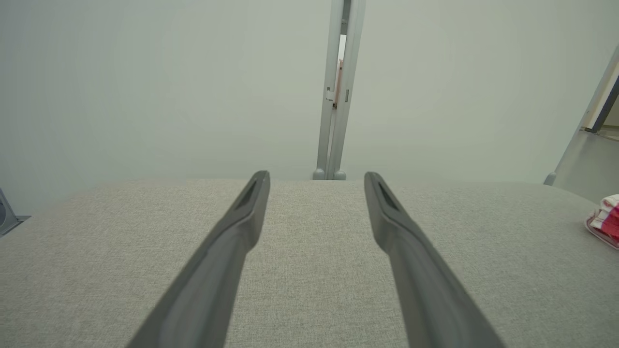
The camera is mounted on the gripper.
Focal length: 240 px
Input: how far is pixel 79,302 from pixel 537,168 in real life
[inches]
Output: Around 52.2 inches.
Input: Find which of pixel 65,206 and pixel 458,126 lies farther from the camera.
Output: Pixel 458,126.
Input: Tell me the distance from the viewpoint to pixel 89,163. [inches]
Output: Around 26.3 inches.
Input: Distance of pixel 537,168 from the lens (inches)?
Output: Around 35.7 inches.
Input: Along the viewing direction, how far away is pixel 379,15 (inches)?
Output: Around 23.7 inches.
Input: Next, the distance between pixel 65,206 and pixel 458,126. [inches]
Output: Around 38.9 inches.
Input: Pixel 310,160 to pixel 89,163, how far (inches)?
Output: Around 25.9 inches.
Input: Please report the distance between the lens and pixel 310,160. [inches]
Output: Around 30.1 inches.
